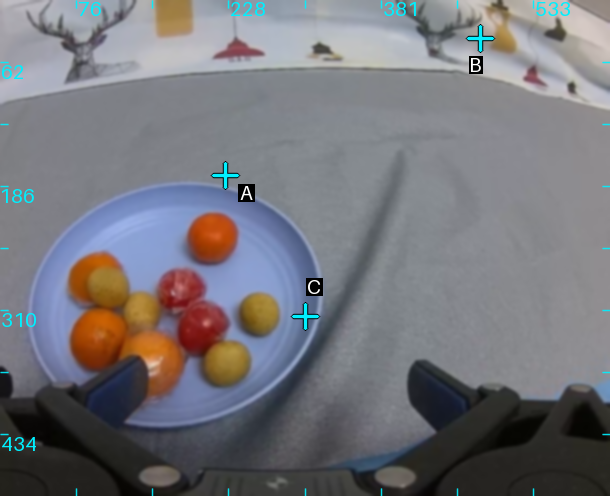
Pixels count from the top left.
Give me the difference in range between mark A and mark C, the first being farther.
about 11.7 cm

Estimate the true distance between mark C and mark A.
about 17.8 cm

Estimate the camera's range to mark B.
about 65.2 cm

